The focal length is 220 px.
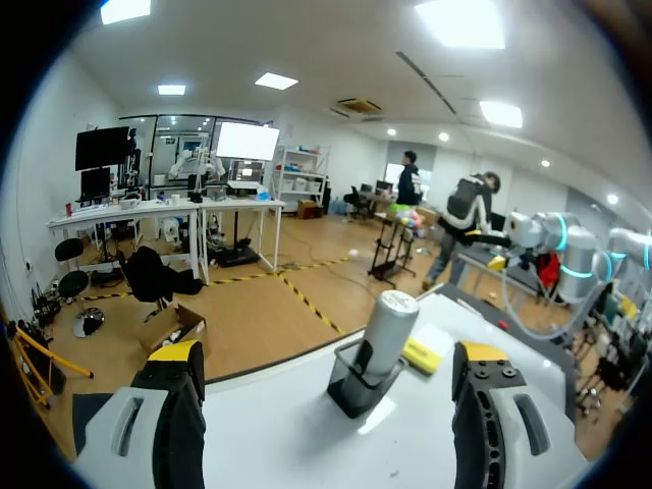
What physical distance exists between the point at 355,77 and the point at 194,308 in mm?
3412

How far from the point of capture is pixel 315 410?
0.840 feet

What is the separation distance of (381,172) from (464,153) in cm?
249.2

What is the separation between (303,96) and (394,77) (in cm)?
202.4

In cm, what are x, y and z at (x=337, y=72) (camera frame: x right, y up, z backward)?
(9.4, 252.5, -227.3)

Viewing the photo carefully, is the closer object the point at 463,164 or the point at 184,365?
the point at 184,365

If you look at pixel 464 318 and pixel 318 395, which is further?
pixel 464 318

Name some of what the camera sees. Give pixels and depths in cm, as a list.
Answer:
- grey cylindrical inspection probe (389, 324): 20.3 cm
- black open-sided square holder (351, 389): 23.8 cm
- yellow block-shaped eraser (420, 355): 34.8 cm

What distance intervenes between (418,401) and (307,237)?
3216 mm

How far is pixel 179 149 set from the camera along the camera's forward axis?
387.7cm

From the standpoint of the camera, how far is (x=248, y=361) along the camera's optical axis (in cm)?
112.8

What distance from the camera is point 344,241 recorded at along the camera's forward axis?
11.842ft

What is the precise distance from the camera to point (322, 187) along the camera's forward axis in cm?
489.9

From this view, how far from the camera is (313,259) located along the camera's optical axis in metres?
2.715

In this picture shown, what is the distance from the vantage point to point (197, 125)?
388.3 cm

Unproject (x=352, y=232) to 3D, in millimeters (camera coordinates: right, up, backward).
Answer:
(434, 372, -4258)

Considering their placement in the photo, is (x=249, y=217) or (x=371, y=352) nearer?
(x=371, y=352)

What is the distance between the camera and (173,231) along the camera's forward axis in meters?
2.411
